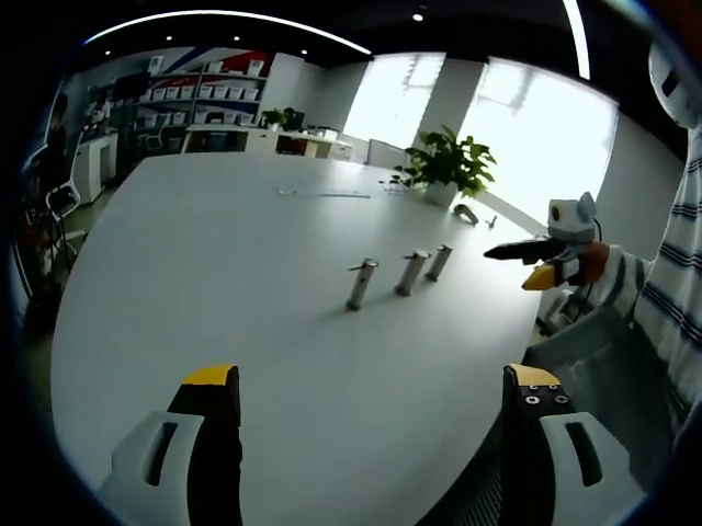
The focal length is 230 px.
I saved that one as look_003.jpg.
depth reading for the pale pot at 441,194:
37.1 in.
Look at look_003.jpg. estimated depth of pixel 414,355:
9.1 in.
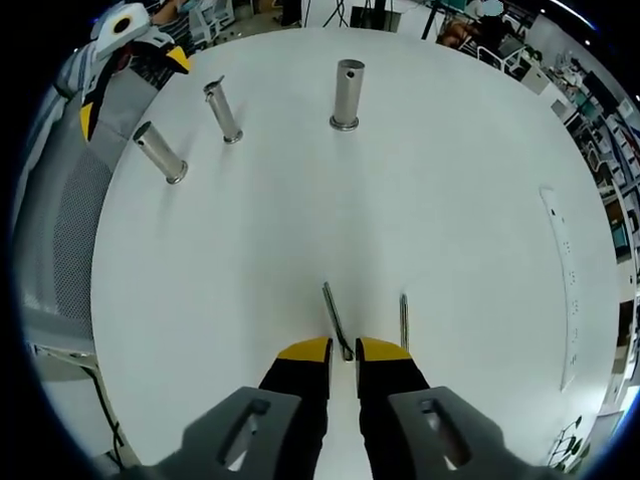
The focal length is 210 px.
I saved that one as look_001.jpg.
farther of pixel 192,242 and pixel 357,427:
Pixel 192,242.
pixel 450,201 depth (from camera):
6.0 in.
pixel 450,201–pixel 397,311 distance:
4.0 in.
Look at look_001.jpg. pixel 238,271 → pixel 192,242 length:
1.9 in.
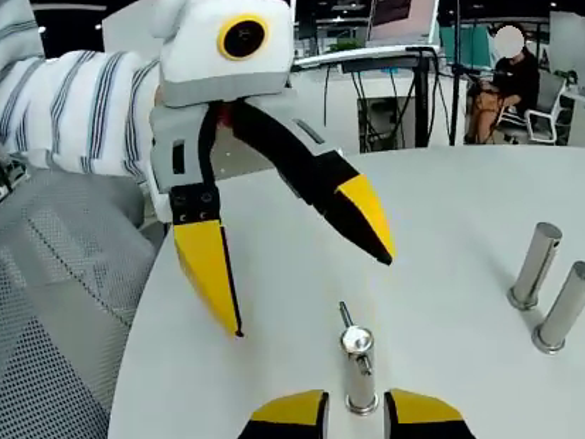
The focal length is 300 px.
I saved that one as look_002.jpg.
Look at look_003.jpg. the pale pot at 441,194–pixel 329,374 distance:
36.8 in.
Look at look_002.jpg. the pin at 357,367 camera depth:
4.2 in.
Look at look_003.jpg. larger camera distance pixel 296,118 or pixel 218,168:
Pixel 296,118.
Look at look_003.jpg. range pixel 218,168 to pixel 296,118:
127.2 in.
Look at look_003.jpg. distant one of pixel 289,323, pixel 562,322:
Pixel 562,322.
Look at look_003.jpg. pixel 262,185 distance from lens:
20.6 in.
